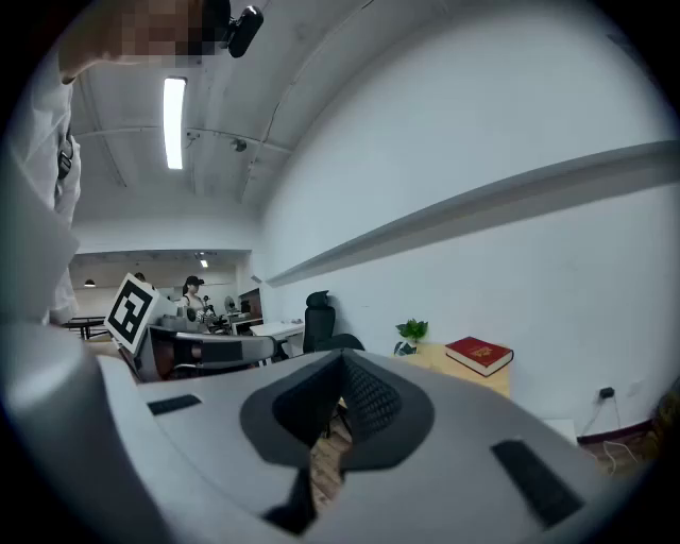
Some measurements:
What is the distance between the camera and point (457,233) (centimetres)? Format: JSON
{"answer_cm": 74.7}

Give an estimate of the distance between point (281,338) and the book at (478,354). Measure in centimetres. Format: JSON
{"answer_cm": 182.8}

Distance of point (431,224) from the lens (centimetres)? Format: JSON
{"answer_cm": 85.2}

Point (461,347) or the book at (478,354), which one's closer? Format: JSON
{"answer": "book at (478,354)"}

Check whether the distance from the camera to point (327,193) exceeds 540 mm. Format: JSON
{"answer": true}

